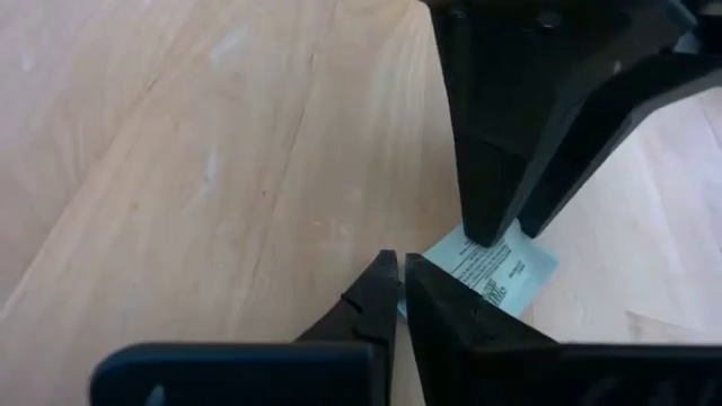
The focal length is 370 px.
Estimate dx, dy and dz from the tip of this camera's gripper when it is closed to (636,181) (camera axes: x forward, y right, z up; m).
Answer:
(0.039, 0.102, 0.028)

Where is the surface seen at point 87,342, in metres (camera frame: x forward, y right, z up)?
(0.089, -0.068, -0.034)

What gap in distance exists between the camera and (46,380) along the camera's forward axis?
84mm

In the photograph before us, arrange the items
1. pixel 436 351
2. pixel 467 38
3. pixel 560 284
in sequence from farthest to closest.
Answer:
1. pixel 560 284
2. pixel 467 38
3. pixel 436 351

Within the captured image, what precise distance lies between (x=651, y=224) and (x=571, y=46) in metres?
0.096

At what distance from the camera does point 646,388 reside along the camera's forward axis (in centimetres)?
3.5

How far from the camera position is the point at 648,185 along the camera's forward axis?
14.8 cm

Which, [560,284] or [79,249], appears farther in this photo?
[560,284]

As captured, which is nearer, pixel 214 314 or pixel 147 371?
pixel 147 371

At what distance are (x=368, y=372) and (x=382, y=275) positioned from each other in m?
0.051

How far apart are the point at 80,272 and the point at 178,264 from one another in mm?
23

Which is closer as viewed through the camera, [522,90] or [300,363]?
[300,363]

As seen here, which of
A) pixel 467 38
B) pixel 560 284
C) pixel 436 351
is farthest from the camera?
pixel 560 284

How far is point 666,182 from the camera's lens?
5.92 inches

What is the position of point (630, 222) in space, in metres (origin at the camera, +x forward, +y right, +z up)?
(0.140, 0.104, -0.007)

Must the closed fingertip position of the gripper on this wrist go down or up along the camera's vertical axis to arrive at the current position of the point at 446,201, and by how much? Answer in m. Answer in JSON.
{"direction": "up", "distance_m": 0.020}

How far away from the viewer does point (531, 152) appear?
0.306 feet

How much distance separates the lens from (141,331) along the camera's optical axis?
9.2cm

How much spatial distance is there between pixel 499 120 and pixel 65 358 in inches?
4.82

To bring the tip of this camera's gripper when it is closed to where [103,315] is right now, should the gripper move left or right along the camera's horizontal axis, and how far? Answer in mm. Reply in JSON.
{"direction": "left", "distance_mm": 77}

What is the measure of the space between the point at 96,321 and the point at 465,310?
9.0 centimetres

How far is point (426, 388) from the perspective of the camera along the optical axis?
0.083m

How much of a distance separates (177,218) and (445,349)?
82 mm

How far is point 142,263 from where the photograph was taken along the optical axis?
0.098m

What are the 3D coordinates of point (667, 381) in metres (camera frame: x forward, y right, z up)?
(0.035, 0.029, -0.017)

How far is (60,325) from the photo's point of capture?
0.089 m

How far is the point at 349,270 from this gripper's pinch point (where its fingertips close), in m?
0.015
